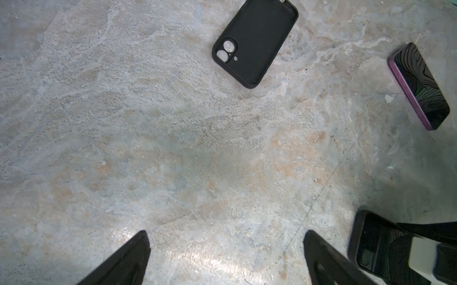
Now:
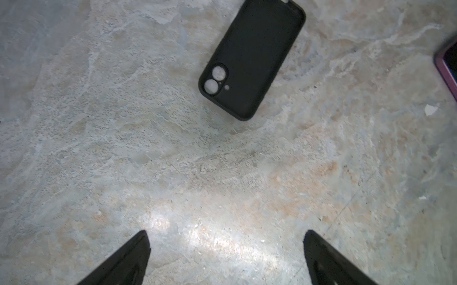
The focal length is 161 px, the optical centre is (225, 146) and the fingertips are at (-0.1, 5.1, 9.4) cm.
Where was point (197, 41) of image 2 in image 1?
[211, 18]
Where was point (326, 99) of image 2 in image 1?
[315, 80]
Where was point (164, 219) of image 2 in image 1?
[173, 173]
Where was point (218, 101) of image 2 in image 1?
[229, 68]
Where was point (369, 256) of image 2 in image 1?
[355, 217]
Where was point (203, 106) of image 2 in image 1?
[214, 72]
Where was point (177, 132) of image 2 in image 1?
[190, 92]
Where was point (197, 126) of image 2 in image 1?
[209, 88]
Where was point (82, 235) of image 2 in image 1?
[81, 185]
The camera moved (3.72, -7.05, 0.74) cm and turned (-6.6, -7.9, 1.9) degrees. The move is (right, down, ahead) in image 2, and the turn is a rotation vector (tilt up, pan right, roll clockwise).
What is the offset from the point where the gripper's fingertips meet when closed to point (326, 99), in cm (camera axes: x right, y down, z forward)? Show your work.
In image 1: (315, 80)
Lens distortion: small
Without the rotation = (315, 80) rotated by (6.6, 7.9, -1.9) degrees = (351, 45)
Disparity in y = 45 - 99 = -54 px
Pixels from centre = 45 - 146 = -101 px
Depth = (focal length * move down - pixels from centre * move ahead) / disparity = (161 * (-7.05) - (-101) * 0.74) / (-54) = (-1135.05 - (-74.74)) / (-54) = -1060.31 / (-54) = 19.6 cm
Right of the camera ~ 12.4 cm
Down from the camera ~ -5.4 cm
From the fingertips = (right, down, depth) - fingertips = (12.4, -5.4, 19.6) - (-0.1, 5.1, 9.4) = (12.5, -10.5, 10.2) cm
If I closed now, would that point be between the fingertips? no
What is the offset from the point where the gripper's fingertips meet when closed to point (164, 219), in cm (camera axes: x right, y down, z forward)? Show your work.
In image 1: (173, 173)
Lens distortion: small
Without the rotation = (173, 173) rotated by (6.6, 7.9, -1.9) degrees = (198, 155)
Disparity in y = 155 - 219 = -64 px
Pixels from centre = 155 - 146 = 9 px
Depth = (focal length * move down - pixels from centre * move ahead) / disparity = (161 * (-7.05) - 9 * 0.74) / (-64) = (-1135.05 - 6.66) / (-64) = -1141.71 / (-64) = 17.8 cm
Right of the camera ~ -6.7 cm
Down from the camera ~ 7.6 cm
From the fingertips = (right, down, depth) - fingertips = (-6.7, 7.6, 17.8) - (-0.1, 5.1, 9.4) = (-6.6, 2.5, 8.4) cm
If I closed now, would that point be between the fingertips? no
